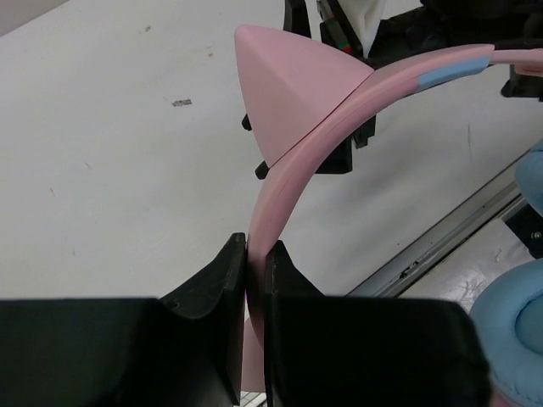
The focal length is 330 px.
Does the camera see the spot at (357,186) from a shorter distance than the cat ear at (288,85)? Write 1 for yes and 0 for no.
0
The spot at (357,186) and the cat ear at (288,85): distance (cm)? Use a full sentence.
The distance from the spot at (357,186) to the cat ear at (288,85) is 40.0 centimetres.
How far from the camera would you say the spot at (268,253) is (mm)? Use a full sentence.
The spot at (268,253) sits 119 millimetres from the camera.
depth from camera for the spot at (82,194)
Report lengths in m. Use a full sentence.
The spot at (82,194) lies at roughly 0.495 metres from the camera.
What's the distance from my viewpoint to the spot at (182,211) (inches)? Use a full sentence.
The spot at (182,211) sits 19.1 inches from the camera.
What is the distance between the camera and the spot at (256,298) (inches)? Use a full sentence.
Relative to the camera, the spot at (256,298) sits at a depth of 3.2 inches.
